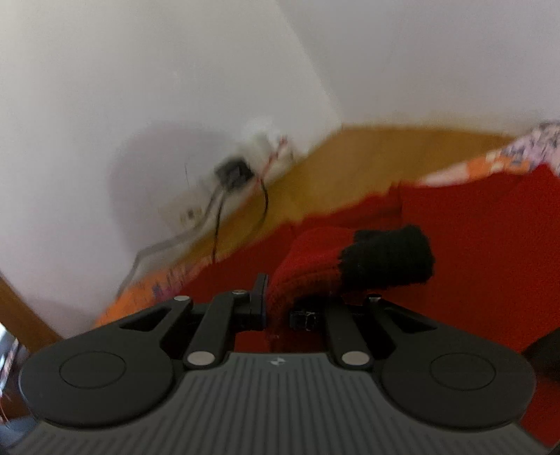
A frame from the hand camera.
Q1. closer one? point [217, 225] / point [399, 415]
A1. point [399, 415]

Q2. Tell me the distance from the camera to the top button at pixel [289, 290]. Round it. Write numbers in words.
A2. not visible

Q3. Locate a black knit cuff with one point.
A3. [389, 259]

